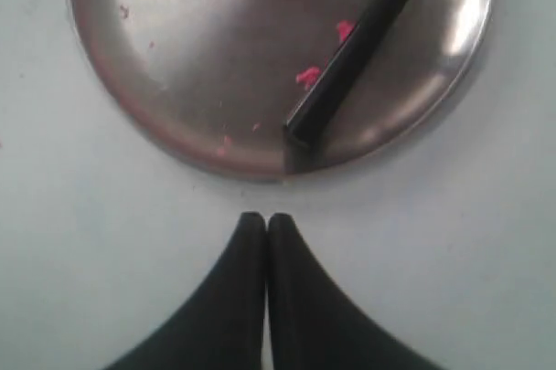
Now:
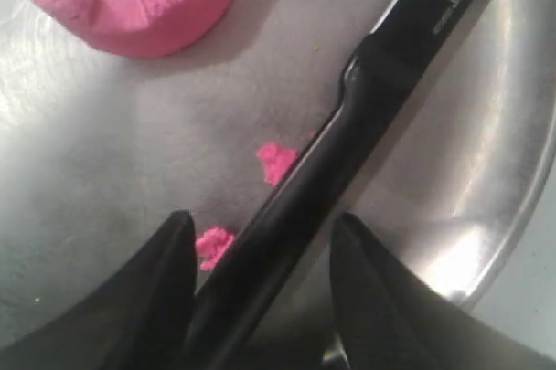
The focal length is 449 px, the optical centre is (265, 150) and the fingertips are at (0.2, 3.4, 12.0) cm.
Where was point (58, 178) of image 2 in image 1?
[231, 40]
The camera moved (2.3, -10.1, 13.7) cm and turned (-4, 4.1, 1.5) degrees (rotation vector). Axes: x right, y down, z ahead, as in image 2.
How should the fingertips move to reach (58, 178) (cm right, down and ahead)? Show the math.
Same point in image 1: (231, 40)
Lens distortion: small
Without the rotation = (231, 40) rotated by (4, -4.1, -1.5) degrees = (194, 6)
Parallax in y = 6 - 178 = -172 px
Pixels from centre = 6 - 150 = -144 px
Depth = (focal length * move down - pixels from centre * move ahead) / parallax = (449 * (-10.1) - (-144) * 13.7) / (-172) = (-4534.9 - (-1972.8)) / (-172) = -2562.1 / (-172) = 14.9 cm
Right of the camera = (x - centre x) * depth / focal length = (58 - 265) * 14.9 / 449 = -6.9 cm
Down from the camera = (y - centre y) * depth / focal length = (178 - 150) * 14.9 / 449 = 0.9 cm
From the fingertips = (right, down, depth) - fingertips = (-6.9, 0.9, 14.9) - (0.2, 3.4, 12.0) = (-7.1, -2.5, 2.9) cm
Would the fingertips close on that exact spot? no
